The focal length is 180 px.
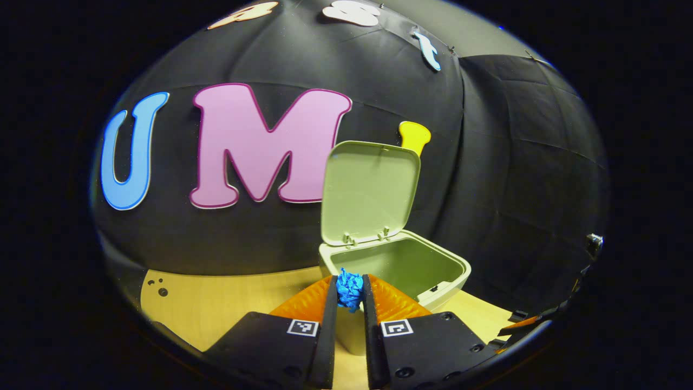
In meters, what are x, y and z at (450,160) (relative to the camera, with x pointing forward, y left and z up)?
(0.621, -0.439, 0.187)

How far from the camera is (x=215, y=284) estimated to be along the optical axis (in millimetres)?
387

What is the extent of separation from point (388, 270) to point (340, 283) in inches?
11.65

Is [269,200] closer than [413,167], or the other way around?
[413,167]

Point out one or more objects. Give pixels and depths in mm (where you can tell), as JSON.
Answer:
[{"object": "lid", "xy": [370, 190], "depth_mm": 280}, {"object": "crumpled blue paper", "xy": [350, 288], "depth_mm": 114}, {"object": "bin", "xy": [439, 281]}]

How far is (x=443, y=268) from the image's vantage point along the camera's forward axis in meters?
0.26

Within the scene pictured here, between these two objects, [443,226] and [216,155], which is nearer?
[216,155]

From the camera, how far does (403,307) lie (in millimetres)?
77

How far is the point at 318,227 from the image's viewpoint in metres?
0.46

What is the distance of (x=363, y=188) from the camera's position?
27.3 centimetres

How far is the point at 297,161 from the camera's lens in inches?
14.08

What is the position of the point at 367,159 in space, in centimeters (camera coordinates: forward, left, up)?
(25.7, -3.2, 7.0)

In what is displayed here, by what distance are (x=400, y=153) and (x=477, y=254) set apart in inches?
25.56

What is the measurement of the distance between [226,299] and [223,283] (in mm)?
83

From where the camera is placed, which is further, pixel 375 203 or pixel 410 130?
pixel 410 130

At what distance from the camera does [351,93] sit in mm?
342

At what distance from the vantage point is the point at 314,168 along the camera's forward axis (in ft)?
1.25

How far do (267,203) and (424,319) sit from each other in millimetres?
384
